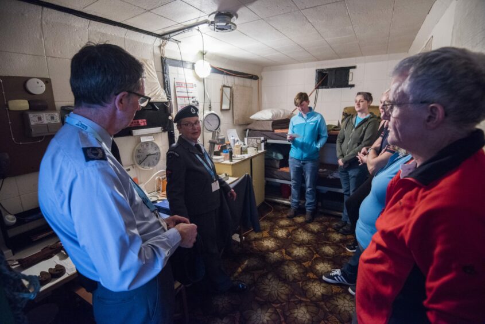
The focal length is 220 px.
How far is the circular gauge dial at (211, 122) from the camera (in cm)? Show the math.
Edge pixels: (211, 111), (211, 131)
Actual size ~ 30.9 cm
Apparent size = 131 - 111 = 20 px
Depth = focal length * actual size / apparent size = 220 * 30.9 / 20 = 339.9 cm
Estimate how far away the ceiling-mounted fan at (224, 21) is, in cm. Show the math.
Edge pixels: (208, 17), (237, 17)
Actual size ~ 26.3 cm
Apparent size = 237 - 208 = 29 px
Depth = focal length * actual size / apparent size = 220 * 26.3 / 29 = 199.5 cm
